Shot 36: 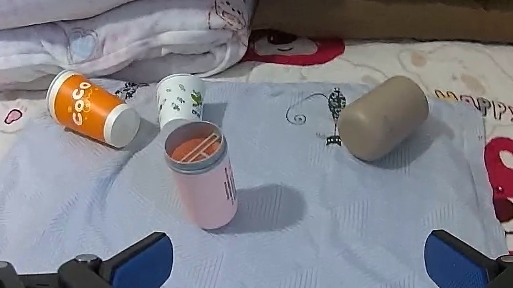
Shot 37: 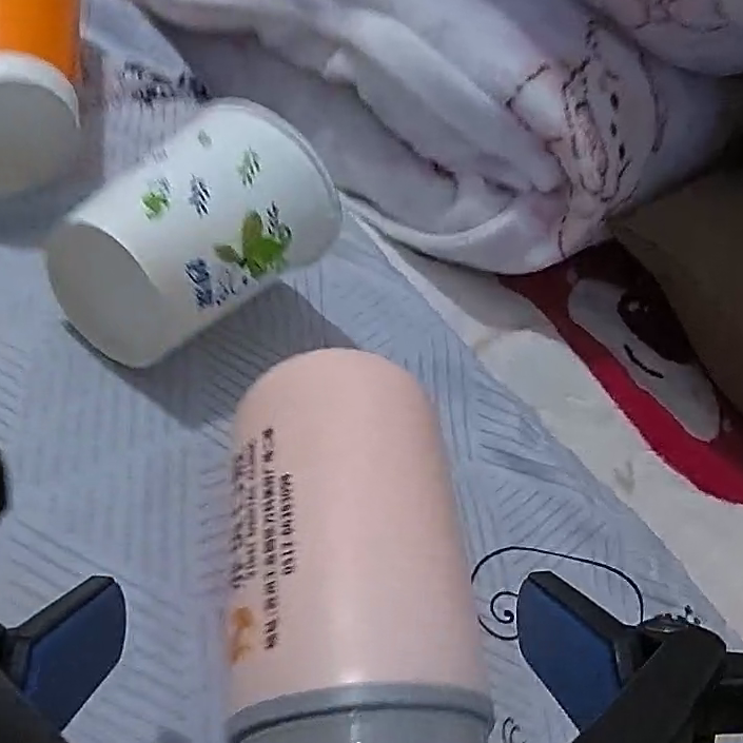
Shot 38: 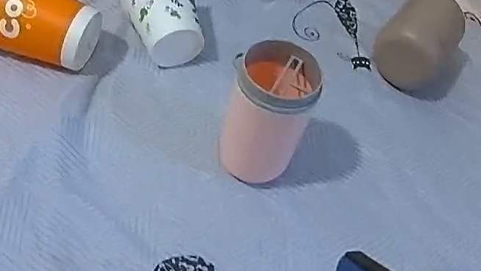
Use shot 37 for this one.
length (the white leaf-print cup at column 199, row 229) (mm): 98
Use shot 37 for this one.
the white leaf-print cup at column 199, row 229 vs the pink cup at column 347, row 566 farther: white leaf-print cup
